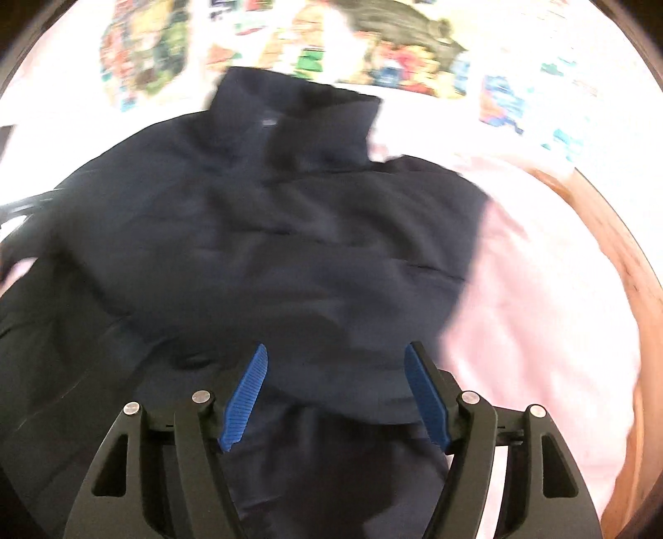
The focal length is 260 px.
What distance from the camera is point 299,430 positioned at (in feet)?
0.52

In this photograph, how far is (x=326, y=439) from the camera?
0.506ft

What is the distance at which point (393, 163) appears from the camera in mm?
276

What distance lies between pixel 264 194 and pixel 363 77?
0.30 meters

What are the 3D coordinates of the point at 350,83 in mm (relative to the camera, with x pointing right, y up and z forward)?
(30, 341, 352)

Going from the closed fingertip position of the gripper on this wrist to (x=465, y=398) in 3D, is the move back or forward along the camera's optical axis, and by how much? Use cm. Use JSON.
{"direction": "back", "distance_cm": 5.9}

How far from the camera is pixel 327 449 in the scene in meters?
0.15

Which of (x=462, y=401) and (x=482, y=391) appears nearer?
(x=462, y=401)

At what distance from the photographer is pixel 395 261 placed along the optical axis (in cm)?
20.5

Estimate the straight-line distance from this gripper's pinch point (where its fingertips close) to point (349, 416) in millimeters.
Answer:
65

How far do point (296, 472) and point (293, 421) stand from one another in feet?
0.13

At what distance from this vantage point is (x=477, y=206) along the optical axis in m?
0.24

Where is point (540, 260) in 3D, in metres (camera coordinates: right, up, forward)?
(0.199, 0.019, 0.188)

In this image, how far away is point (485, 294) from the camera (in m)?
0.20

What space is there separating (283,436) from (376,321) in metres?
0.11

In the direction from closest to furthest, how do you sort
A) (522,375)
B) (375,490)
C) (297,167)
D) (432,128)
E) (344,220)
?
(375,490) → (522,375) → (344,220) → (297,167) → (432,128)

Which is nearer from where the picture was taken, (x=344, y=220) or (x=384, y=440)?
(x=384, y=440)

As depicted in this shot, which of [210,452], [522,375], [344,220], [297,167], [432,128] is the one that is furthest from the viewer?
[432,128]

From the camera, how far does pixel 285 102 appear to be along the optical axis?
0.869ft

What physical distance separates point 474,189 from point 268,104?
26.7cm

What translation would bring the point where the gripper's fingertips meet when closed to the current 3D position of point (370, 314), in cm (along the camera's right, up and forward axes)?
(2.5, 1.2, 5.4)

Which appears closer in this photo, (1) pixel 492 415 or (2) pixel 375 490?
(1) pixel 492 415

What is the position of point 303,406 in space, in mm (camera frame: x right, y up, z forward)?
(-21, -90, 170)

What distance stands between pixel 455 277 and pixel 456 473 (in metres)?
0.18

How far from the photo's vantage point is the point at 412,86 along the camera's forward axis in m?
0.33

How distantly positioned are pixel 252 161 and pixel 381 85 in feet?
0.89

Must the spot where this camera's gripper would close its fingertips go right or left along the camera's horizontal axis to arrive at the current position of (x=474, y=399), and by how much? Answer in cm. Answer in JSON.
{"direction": "right", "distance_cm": 4.5}
